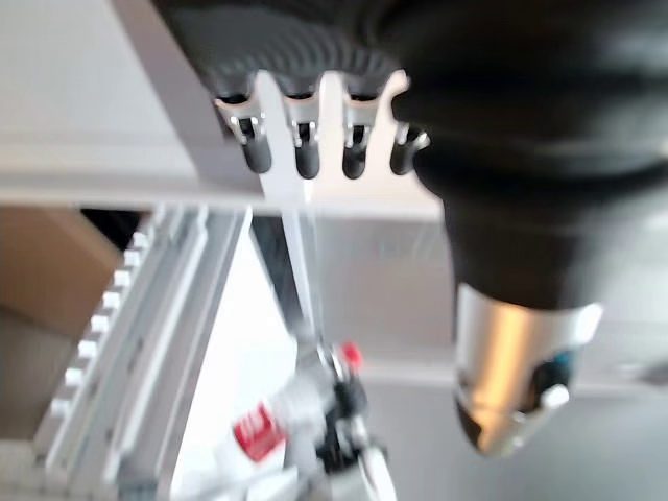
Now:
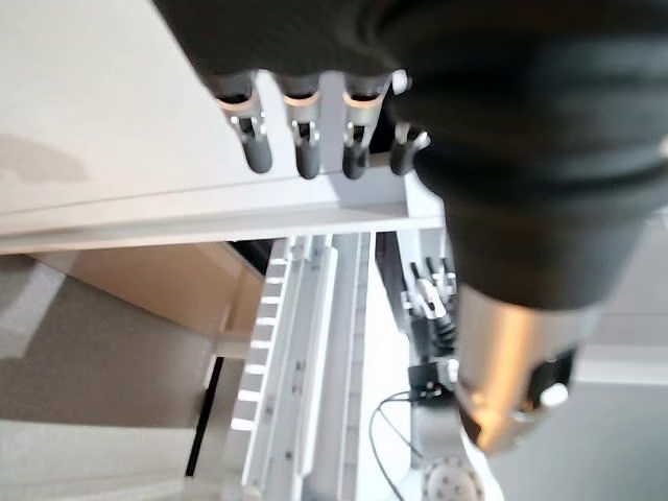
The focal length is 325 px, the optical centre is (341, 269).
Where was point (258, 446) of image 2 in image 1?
[74, 424]
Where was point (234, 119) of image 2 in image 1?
on the gripper
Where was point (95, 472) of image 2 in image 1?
out of view
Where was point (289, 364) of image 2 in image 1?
[128, 342]
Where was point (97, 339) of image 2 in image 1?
out of view
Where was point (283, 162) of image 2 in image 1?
[130, 119]
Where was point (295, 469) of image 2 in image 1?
[112, 447]
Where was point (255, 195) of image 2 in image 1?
[102, 154]
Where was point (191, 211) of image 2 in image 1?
[29, 165]
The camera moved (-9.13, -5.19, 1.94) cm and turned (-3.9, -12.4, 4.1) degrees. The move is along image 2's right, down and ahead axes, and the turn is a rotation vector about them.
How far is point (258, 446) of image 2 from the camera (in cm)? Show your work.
Match in image 1: (74, 424)
Lens distortion: small
Without the rotation = (74, 424) rotated by (3.9, 12.4, -4.1) degrees = (189, 393)
Shift in x = 189 − 258 = -69 px
Pixels from centre = 189 − 341 = -152 px
Depth = (focal length × move right − pixels from centre × move ahead) ÷ shift = (325 × (-9.13) − (-152) × 1.94) ÷ (-69) = (-2967.25 − (-294.88)) ÷ (-69) = -2672.37 ÷ (-69) = 38.7 cm
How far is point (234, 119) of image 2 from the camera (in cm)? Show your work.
Match in image 1: it moves with the camera, so can't triangulate
Estimated depth ≈ 12.8 cm
